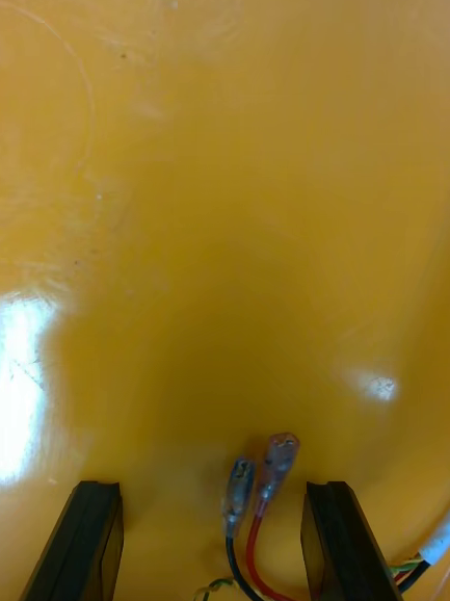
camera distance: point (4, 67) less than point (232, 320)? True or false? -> True.
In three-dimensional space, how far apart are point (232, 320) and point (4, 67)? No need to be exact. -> Roughly 0.06 m.
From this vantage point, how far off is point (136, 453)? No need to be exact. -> Roughly 0.10 m.
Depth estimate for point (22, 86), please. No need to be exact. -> Roughly 0.07 m.
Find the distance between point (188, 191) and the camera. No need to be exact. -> Roughly 0.08 m.
